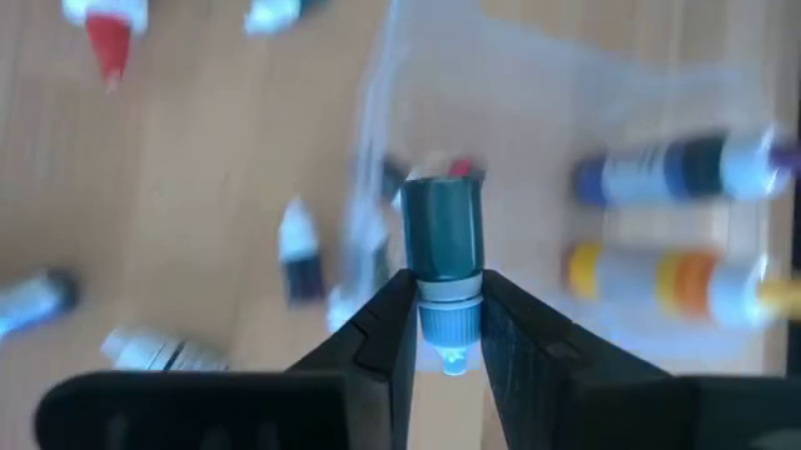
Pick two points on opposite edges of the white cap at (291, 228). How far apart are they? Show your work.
Real span ≈ 1.6 cm
Edges: (280, 230), (314, 227)
Span in the image = √((314 - 280)² + (230 - 227)²) = 34 px
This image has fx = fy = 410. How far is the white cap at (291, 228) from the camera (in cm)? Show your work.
Depth = focal length × real span / span in the image = 410 × 1.6 / 34 = 19.3 cm
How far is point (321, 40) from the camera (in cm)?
20.3
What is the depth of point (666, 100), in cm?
29.2
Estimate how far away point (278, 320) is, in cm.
19.7
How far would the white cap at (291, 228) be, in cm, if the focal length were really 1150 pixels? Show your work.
Depth = focal length × real span / span in the image = 1150 × 1.6 / 34 = 54.1 cm
